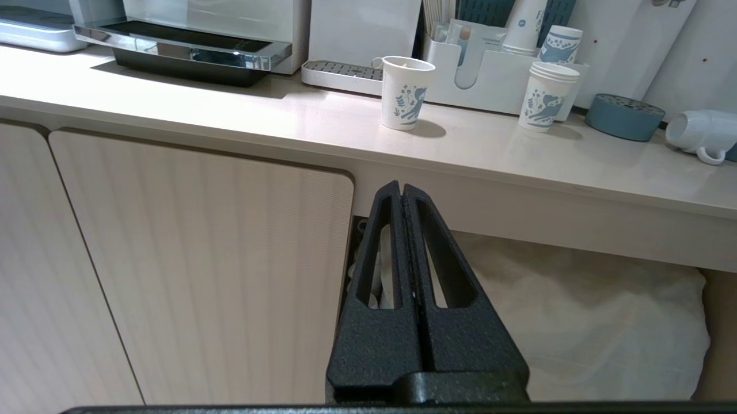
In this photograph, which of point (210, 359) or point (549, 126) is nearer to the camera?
point (549, 126)

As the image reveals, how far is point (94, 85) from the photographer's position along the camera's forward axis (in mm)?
528

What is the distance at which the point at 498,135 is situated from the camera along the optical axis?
58.9 centimetres

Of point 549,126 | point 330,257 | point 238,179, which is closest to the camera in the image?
point 238,179

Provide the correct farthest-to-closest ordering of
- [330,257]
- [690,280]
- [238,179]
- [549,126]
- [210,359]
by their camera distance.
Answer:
[690,280] > [210,359] > [549,126] > [330,257] > [238,179]

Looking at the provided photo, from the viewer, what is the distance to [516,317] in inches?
29.93

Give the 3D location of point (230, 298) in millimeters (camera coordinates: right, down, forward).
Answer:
(-233, 147, 624)

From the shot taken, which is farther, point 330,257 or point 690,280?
point 690,280

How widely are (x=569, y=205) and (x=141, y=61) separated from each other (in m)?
0.671

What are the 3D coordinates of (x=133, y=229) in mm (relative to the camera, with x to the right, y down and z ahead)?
(-350, 30, 555)

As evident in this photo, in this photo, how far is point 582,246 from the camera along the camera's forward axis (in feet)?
1.781

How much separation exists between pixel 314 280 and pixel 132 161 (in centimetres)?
30.0

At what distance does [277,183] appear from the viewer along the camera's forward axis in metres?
0.496

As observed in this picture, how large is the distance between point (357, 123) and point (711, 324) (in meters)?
0.879

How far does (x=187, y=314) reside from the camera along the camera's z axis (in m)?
0.653

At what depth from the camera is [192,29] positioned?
0.649 m

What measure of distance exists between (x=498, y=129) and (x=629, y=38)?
1.069 feet

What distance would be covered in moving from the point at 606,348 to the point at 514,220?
448 mm

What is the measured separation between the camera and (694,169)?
0.589 m

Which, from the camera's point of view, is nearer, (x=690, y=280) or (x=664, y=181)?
(x=664, y=181)

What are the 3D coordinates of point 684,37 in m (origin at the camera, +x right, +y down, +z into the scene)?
(0.592, -0.325, 0.708)

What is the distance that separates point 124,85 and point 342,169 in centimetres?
35.1

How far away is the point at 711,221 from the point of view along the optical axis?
0.500 metres
